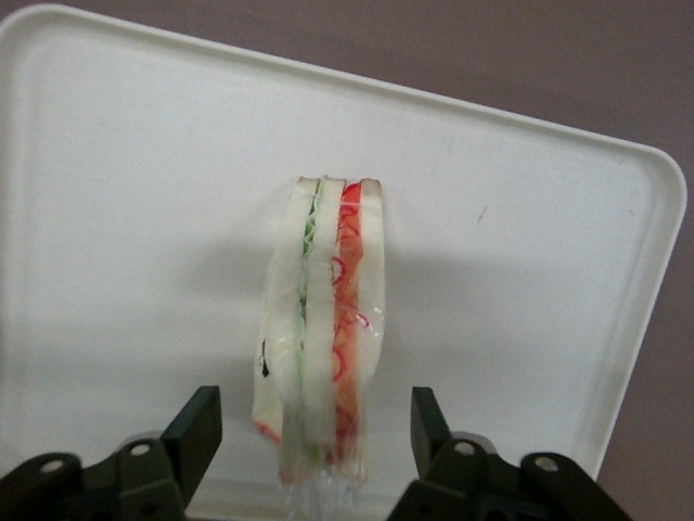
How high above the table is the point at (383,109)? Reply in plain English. It's 0.0 inches up.
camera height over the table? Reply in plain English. It's 9.3 inches up.
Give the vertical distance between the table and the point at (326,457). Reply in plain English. It's 3.7 inches up.
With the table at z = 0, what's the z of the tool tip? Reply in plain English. The tips are 3.4 inches up.
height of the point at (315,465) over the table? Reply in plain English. Its height is 3.7 inches.
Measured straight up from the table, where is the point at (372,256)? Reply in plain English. Its height is 2.2 inches.
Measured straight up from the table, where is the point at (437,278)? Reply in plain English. It's 0.0 inches up.
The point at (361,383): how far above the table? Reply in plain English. It's 3.5 inches up.
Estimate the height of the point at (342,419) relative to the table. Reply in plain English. It's 3.6 inches up.
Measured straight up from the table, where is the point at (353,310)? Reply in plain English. Its height is 3.0 inches.
